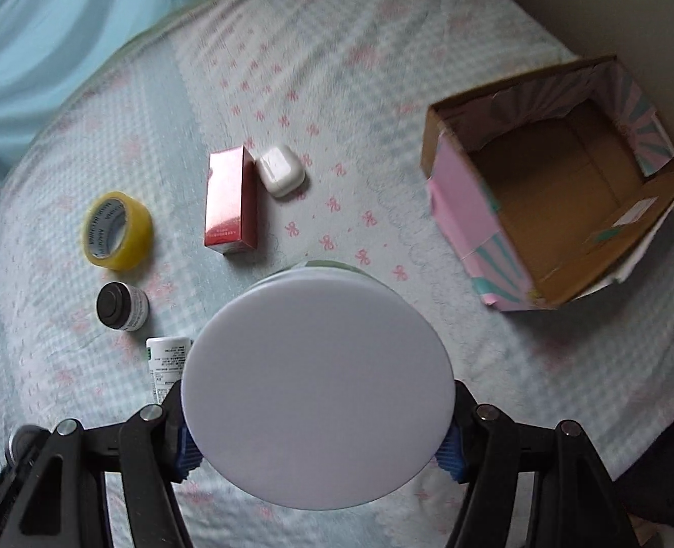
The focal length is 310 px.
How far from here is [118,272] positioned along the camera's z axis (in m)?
0.337

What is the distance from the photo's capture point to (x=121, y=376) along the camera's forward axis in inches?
12.55

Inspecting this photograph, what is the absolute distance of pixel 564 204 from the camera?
270 millimetres

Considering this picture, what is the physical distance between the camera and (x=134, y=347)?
0.321m

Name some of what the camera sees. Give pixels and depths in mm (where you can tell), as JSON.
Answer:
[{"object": "white lid", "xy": [317, 380], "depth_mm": 72}, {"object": "white earbud case", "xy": [280, 171], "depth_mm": 310}, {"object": "box", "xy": [464, 207]}]

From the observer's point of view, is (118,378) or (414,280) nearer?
(414,280)

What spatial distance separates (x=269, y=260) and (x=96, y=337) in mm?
283

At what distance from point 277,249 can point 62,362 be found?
1.343 ft

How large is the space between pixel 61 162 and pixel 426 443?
678 mm

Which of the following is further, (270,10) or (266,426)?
(270,10)

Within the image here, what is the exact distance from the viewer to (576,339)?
0.249 m

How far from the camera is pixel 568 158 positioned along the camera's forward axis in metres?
0.273

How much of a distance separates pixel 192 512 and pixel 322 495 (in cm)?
36.4

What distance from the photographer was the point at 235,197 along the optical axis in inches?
11.38

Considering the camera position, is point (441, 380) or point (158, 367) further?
point (158, 367)

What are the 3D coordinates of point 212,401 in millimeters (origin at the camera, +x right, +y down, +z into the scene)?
(-32, 33, 71)

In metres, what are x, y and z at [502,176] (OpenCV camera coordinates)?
(0.175, -0.101, 0.284)

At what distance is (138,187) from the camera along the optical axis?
35.0 centimetres
